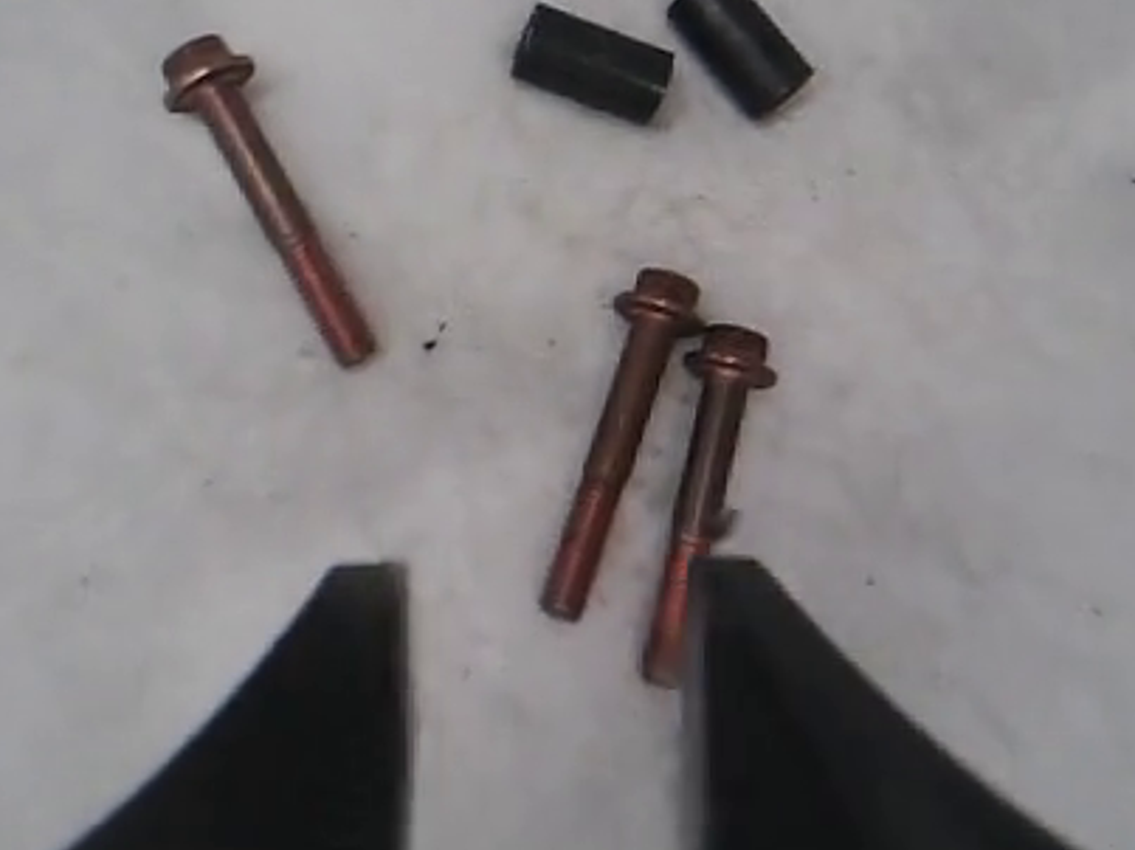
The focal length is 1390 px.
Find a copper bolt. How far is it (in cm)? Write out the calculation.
Position in the image: (657, 308)
Edge pixels: (540, 596), (676, 274)
Span in the image = sqrt((676 - 540)^2 + (596 - 274)^2) = 350 px
Actual span ≈ 7.3 cm
Depth = focal length * actual span / span in the image = 1390 * 7.3 / 350 = 29.0 cm
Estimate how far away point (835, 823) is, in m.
0.08
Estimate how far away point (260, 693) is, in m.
0.09
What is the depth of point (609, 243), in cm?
30.9
